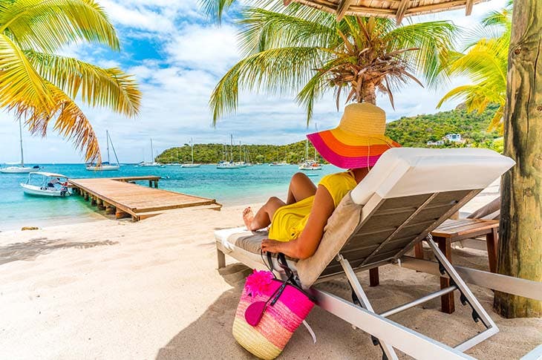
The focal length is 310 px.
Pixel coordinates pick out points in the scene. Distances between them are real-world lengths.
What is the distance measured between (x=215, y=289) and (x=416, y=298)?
1657mm

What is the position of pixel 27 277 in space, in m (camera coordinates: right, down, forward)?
(-2.42, 0.97, 3.04)

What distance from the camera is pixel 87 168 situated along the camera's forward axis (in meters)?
6.96

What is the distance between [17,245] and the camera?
16.8 feet

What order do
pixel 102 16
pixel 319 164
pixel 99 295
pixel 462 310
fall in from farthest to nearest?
pixel 319 164
pixel 102 16
pixel 99 295
pixel 462 310

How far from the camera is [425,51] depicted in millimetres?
6762

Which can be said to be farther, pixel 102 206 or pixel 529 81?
pixel 102 206

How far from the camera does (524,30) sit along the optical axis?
1.92m

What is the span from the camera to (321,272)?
173 centimetres

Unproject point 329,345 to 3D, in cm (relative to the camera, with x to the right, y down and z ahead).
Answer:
(35, 100, 184)

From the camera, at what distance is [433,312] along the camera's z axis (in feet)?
7.18

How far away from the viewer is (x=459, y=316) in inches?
82.8

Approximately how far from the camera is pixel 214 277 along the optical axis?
9.75 feet

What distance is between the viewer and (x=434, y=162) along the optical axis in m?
1.32

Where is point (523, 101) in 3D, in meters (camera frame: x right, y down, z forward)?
(1.58, -0.49, 1.91)

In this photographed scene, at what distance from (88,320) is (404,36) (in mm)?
6973

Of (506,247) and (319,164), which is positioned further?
(319,164)

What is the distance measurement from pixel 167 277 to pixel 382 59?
16.5 ft

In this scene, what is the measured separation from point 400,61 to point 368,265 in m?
4.68

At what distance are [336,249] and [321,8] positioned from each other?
2.27m

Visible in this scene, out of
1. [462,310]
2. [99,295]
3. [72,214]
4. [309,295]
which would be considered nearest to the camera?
[309,295]

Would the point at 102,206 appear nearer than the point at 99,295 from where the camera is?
No

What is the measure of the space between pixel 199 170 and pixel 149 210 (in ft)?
192
